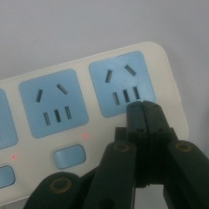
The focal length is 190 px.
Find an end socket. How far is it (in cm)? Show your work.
Pixel: (121, 90)
Opposite edges: (95, 91), (148, 76)
Span in the image = sqrt((148 - 95)^2 + (91 - 76)^2) = 55 px
Physical span: about 3.4 cm
Depth = focal length * physical span / span in the image = 190 * 3.4 / 55 = 11.7 cm
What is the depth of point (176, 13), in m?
0.15
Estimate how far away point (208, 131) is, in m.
0.15
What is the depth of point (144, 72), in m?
0.12
